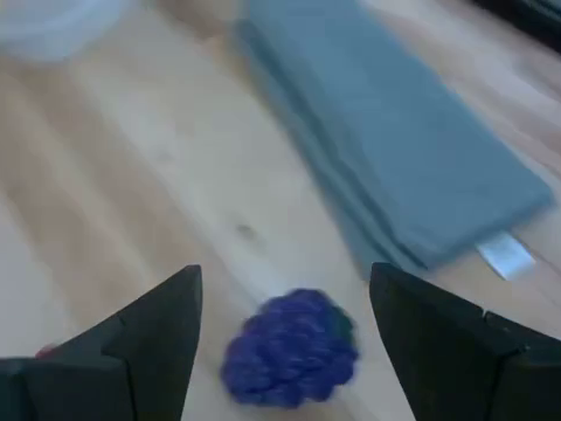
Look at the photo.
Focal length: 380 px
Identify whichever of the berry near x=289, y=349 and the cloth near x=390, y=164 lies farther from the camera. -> The cloth
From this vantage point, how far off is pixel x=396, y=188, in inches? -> 9.1 in
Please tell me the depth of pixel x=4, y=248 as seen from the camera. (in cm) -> 20.5 cm
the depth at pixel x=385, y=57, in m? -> 0.277 m
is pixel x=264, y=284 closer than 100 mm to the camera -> No
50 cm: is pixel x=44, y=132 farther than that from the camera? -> No
